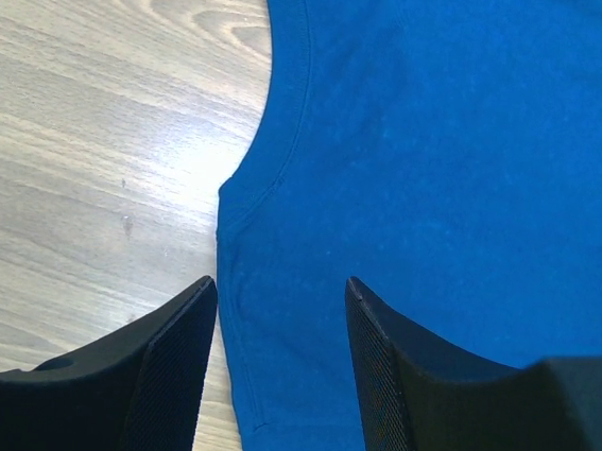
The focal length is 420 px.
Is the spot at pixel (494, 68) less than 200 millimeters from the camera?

Nope.

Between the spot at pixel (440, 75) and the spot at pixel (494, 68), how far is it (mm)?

35 millimeters.

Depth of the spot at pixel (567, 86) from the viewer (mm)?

260 millimeters.

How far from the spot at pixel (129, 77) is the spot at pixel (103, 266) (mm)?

112 millimeters.

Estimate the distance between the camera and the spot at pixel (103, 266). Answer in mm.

243 millimeters.

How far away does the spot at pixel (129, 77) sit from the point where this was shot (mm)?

243 millimeters.

